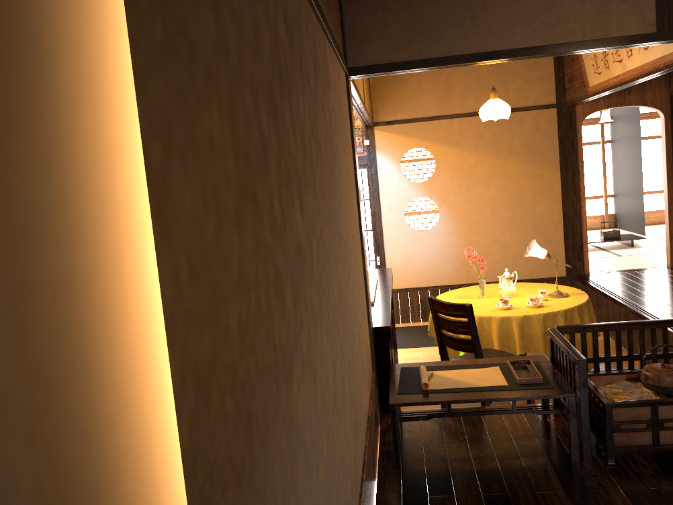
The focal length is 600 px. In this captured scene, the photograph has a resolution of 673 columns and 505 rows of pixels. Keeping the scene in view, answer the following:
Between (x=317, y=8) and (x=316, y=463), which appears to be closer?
(x=316, y=463)

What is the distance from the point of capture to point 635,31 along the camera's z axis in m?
3.14

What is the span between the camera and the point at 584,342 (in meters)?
3.35

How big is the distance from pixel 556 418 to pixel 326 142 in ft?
7.39

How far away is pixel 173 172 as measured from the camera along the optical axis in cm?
60

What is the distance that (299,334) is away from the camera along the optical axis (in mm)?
1238

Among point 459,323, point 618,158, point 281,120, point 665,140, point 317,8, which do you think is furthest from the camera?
point 618,158

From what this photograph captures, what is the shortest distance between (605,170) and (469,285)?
5.30 meters

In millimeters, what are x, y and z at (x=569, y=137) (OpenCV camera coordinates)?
(2734, -1350, 6938)

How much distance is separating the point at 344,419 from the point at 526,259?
5.76 m

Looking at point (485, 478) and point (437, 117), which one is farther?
point (437, 117)

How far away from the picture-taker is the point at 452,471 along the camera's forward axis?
2.88 m

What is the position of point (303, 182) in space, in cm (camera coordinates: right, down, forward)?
(-8, -17, 144)

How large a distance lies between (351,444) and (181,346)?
1568 mm

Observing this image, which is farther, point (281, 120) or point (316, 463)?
point (316, 463)

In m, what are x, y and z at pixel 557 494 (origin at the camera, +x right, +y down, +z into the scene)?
(0.96, 1.05, 2.61)

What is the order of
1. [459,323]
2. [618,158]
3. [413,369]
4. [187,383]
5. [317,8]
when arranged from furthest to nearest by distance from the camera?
[618,158], [459,323], [413,369], [317,8], [187,383]

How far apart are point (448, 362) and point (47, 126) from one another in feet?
10.4

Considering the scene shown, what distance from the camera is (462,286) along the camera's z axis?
24.0 feet

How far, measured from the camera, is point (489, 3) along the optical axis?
3.19 meters

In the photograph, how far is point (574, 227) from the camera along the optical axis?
7074mm

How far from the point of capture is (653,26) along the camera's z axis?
3128 millimetres

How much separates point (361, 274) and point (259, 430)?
2.31 meters
